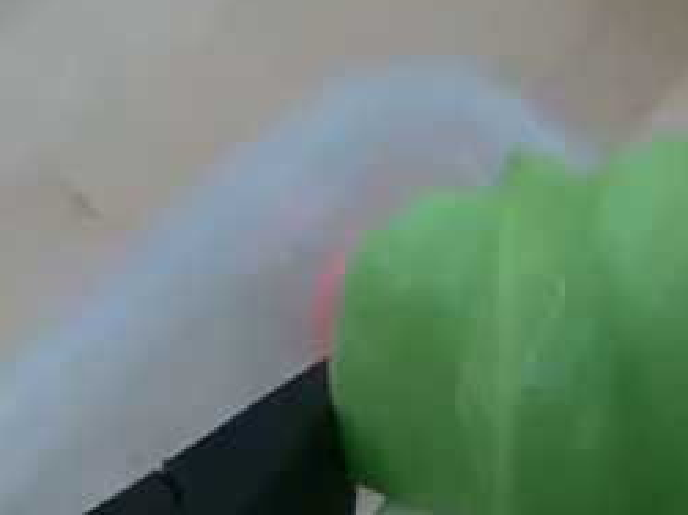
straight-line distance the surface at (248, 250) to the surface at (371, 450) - 0.11m
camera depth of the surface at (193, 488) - 0.07m
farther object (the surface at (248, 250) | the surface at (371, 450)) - the surface at (248, 250)
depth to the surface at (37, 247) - 0.20m
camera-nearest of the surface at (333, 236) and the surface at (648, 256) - the surface at (648, 256)
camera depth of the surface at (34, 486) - 0.18m
